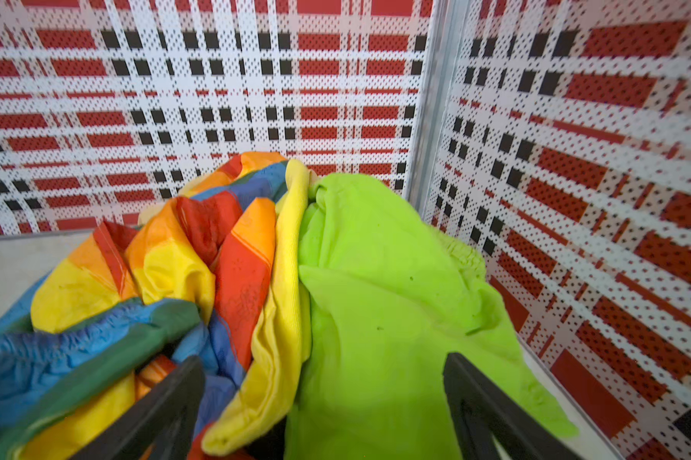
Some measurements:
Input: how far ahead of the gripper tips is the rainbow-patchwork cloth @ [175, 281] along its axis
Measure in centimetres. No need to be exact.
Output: 10 cm
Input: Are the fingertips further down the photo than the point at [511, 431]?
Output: No
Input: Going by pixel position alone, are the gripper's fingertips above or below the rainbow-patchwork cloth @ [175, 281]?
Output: Below
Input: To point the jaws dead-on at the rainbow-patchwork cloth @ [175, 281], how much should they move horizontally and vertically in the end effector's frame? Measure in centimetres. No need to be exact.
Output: Left by 11 cm, down by 4 cm
